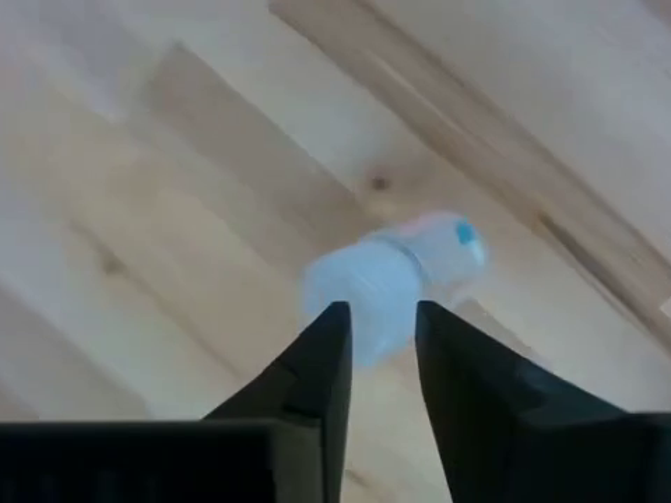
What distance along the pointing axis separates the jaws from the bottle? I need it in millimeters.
About 56 mm.
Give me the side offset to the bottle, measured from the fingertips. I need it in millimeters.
13 mm to the right.
